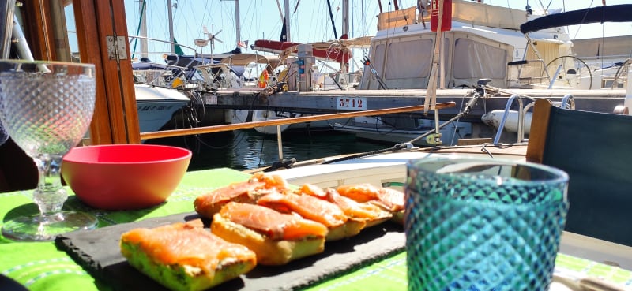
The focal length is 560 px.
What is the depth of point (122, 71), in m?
0.785
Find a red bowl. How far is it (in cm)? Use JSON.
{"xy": [125, 174], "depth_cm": 53.8}
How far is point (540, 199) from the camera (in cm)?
40.0
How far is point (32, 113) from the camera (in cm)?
49.8
